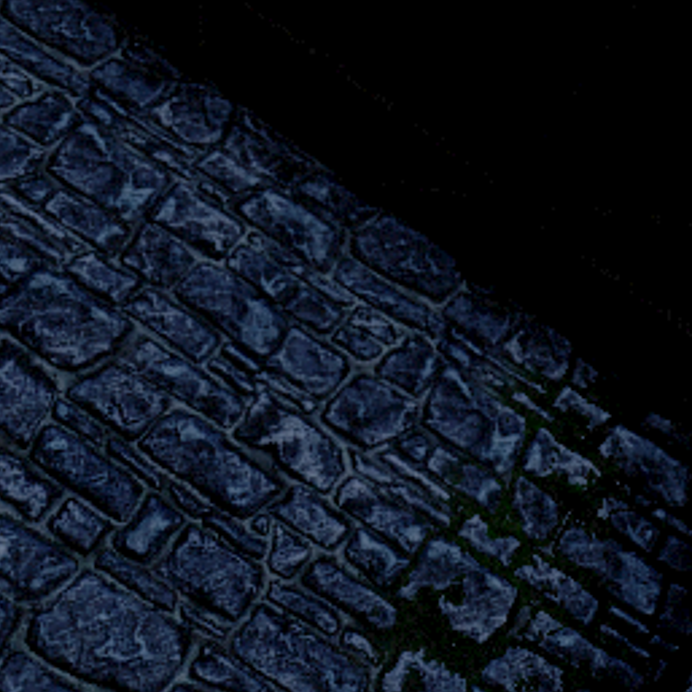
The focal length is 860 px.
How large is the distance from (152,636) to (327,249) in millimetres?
3048

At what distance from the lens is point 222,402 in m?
6.65

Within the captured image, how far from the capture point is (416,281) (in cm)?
719

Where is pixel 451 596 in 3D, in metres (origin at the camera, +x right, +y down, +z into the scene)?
(0.81, 1.77, 6.47)

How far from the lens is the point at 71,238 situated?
6.86m

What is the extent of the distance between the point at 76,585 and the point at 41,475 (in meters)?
0.77

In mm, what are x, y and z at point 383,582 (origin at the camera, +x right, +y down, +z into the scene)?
(327, 1641, 6431)

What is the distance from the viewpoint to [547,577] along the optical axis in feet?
21.7

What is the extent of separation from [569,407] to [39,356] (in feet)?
13.3

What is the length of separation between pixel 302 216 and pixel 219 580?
2.84 metres

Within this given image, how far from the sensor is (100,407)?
6.52 meters

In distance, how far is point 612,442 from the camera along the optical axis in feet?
23.0

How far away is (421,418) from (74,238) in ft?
9.78

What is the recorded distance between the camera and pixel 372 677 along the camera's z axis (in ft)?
20.5

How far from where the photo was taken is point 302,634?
6.26 m

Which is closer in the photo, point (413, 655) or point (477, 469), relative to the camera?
point (413, 655)

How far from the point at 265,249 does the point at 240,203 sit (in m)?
0.45

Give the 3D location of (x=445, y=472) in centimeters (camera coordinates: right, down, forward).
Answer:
(81, 93, 673)

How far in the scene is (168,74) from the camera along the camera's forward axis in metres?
7.42
